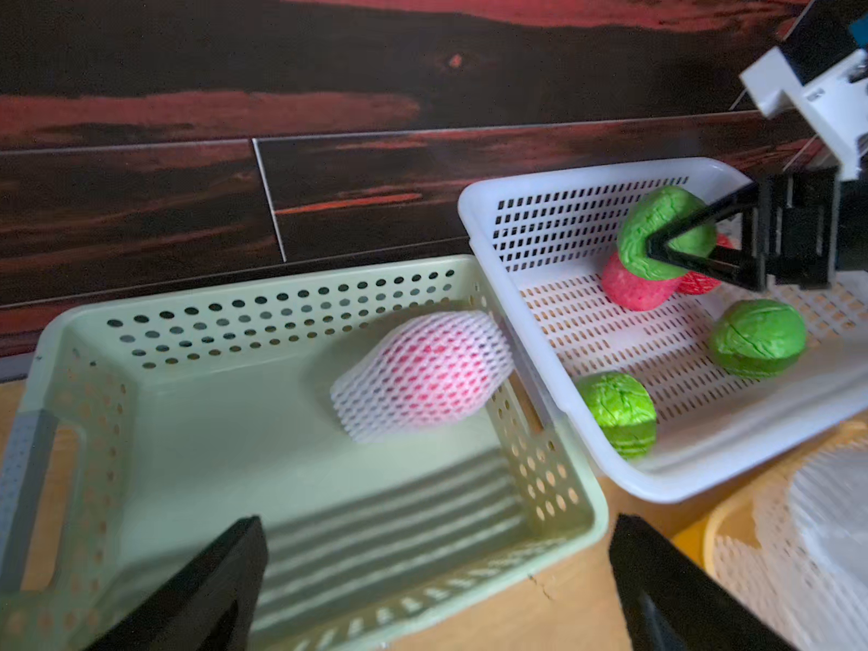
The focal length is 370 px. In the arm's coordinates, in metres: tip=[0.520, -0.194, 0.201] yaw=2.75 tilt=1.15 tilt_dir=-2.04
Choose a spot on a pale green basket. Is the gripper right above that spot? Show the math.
Pale green basket: at (236, 290)
Where the gripper would land: (387, 598)
Error right in the image ≈ -0.119 m
Error up in the image ≈ 0.155 m
Image right, in the arm's axes = (cos(yaw), sin(yaw)) = (cos(2.75), sin(2.75)) = (-0.924, 0.382)
Image up, in the arm's axes = (-sin(yaw), cos(yaw)) = (-0.382, -0.924)
Move = error right * image right + error up * image up = -0.119 * (-0.924, 0.382) + 0.155 * (-0.382, -0.924) = (0.051, -0.189) m
New position = tip + move = (0.520, -0.194) + (0.051, -0.189) = (0.571, -0.383) m
Distance to move = sqrt(0.051^2 + (-0.189)^2) = 0.196 m
Lined up (within 0.02 m)? 0.196 >= 0.02, so no
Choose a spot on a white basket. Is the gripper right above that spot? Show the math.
White basket: at (688, 484)
Where the gripper would land: (387, 598)
Error right in the image ≈ 0.156 m
Error up in the image ≈ 0.043 m
Image right, in the arm's axes = (cos(yaw), sin(yaw)) = (cos(2.75), sin(2.75)) = (-0.924, 0.382)
Image up, in the arm's axes = (-sin(yaw), cos(yaw)) = (-0.382, -0.924)
Move = error right * image right + error up * image up = 0.156 * (-0.924, 0.382) + 0.043 * (-0.382, -0.924) = (-0.161, 0.020) m
New position = tip + move = (0.520, -0.194) + (-0.161, 0.020) = (0.359, -0.174) m
Distance to move = sqrt((-0.161)^2 + 0.020^2) = 0.162 m
Lined up (within 0.02 m)? 0.162 >= 0.02, so no
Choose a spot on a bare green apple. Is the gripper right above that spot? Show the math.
Bare green apple: at (652, 216)
Where the gripper would land: (387, 598)
Error right in the image ≈ 0.201 m
Error up in the image ≈ 0.246 m
Image right, in the arm's axes = (cos(yaw), sin(yaw)) = (cos(2.75), sin(2.75)) = (-0.924, 0.382)
Image up, in the arm's axes = (-sin(yaw), cos(yaw)) = (-0.382, -0.924)
Move = error right * image right + error up * image up = 0.201 * (-0.924, 0.382) + 0.246 * (-0.382, -0.924) = (-0.280, -0.151) m
New position = tip + move = (0.520, -0.194) + (-0.280, -0.151) = (0.240, -0.345) m
Distance to move = sqrt((-0.280)^2 + (-0.151)^2) = 0.318 m
Lined up (within 0.02 m)? 0.318 >= 0.02, so no
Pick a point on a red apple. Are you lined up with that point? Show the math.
Red apple: at (630, 288)
Where the gripper would land: (387, 598)
Error right in the image ≈ 0.228 m
Error up in the image ≈ 0.244 m
Image right, in the arm's axes = (cos(yaw), sin(yaw)) = (cos(2.75), sin(2.75)) = (-0.924, 0.382)
Image up, in the arm's axes = (-sin(yaw), cos(yaw)) = (-0.382, -0.924)
Move = error right * image right + error up * image up = 0.228 * (-0.924, 0.382) + 0.244 * (-0.382, -0.924) = (-0.304, -0.138) m
New position = tip + move = (0.520, -0.194) + (-0.304, -0.138) = (0.216, -0.332) m
Distance to move = sqrt((-0.304)^2 + (-0.138)^2) = 0.334 m
Lined up (within 0.02 m)? 0.334 >= 0.02, so no
